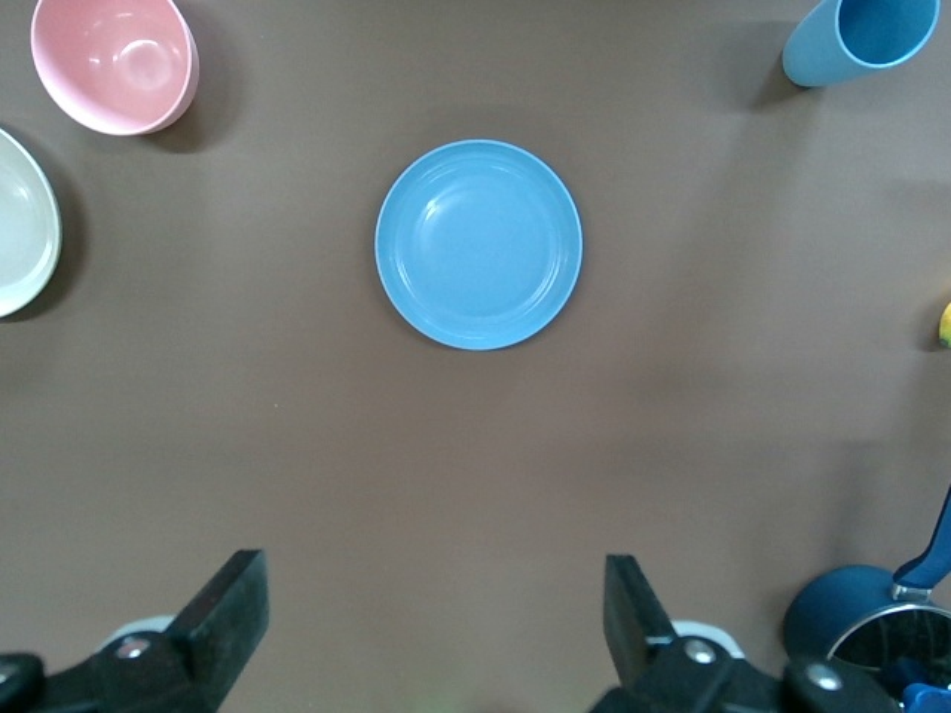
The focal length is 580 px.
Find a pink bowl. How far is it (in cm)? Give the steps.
Pixel: (116, 60)
Opposite edges: (36, 67), (198, 67)
Apparent size = 198 - 36 = 162 px
Physical size ≈ 13.7 cm
Distance = focal length * physical size / apparent size = 580 * 13.7 / 162 = 49.0 cm
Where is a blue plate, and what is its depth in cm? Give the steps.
Pixel: (480, 223)
Opposite edges: (479, 140), (479, 349)
Apparent size = 349 - 140 = 209 px
Physical size ≈ 20.1 cm
Distance = focal length * physical size / apparent size = 580 * 20.1 / 209 = 55.8 cm
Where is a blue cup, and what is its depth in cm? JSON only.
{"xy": [877, 23], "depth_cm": 49.5}
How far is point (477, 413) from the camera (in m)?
0.609
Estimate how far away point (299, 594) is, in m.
0.653
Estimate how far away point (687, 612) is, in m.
0.656
